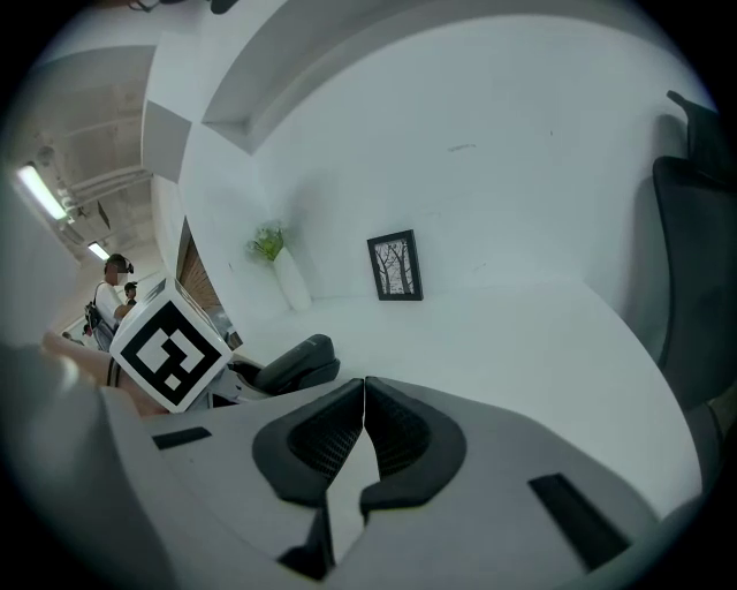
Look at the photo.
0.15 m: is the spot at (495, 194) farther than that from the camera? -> Yes.
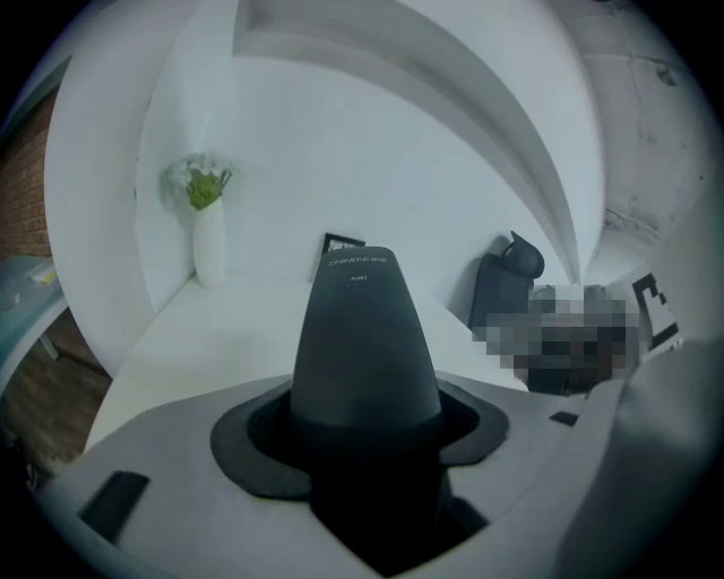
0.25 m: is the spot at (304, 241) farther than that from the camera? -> Yes.
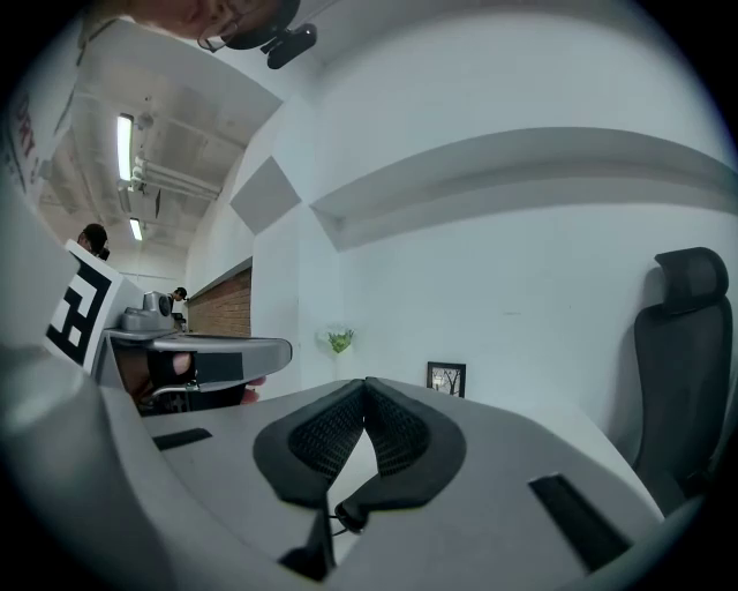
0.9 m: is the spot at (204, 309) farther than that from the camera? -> Yes.
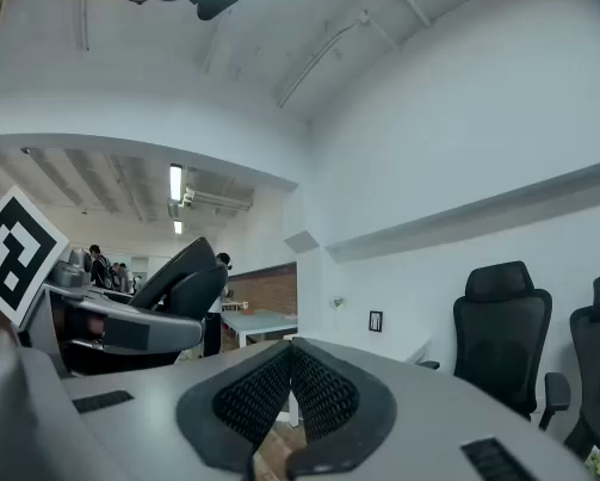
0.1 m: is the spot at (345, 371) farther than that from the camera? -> No.
